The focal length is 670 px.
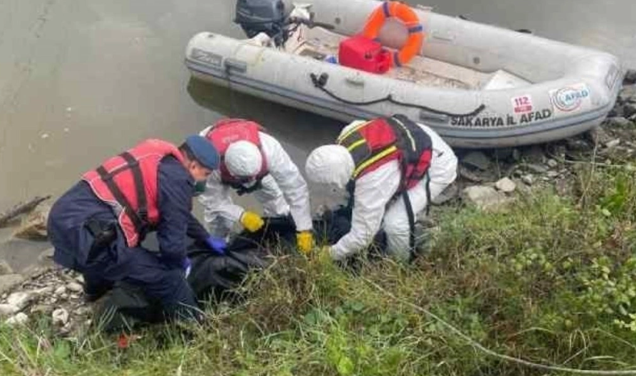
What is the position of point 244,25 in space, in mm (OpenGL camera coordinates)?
(-653, 1439, -5931)

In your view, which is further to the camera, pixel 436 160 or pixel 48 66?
pixel 48 66

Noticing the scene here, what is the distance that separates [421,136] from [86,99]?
3.40 m

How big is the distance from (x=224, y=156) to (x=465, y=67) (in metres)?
3.12

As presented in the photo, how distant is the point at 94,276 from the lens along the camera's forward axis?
10.8 feet

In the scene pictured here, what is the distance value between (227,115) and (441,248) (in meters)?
3.11

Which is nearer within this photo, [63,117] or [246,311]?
[246,311]

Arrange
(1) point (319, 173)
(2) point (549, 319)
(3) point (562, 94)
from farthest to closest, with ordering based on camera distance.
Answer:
1. (3) point (562, 94)
2. (1) point (319, 173)
3. (2) point (549, 319)

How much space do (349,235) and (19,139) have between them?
322 cm

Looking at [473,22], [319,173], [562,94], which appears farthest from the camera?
[473,22]

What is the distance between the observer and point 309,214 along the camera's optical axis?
398 centimetres

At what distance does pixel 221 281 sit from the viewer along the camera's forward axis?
11.6 ft

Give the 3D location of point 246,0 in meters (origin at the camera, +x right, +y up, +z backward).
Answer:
(-0.62, 1.63, -5.85)

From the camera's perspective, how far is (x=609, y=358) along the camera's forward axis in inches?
100

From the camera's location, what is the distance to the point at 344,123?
18.8ft

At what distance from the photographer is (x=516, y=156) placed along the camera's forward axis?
5.27 meters

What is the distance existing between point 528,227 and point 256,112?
130 inches

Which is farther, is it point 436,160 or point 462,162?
point 462,162

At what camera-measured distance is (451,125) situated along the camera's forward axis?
5012 mm

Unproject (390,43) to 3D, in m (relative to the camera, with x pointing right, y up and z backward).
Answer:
(0.64, 1.27, -5.92)

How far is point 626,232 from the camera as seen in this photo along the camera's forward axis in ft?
9.63

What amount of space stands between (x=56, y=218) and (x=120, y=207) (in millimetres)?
300

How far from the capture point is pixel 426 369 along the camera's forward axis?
2652 millimetres
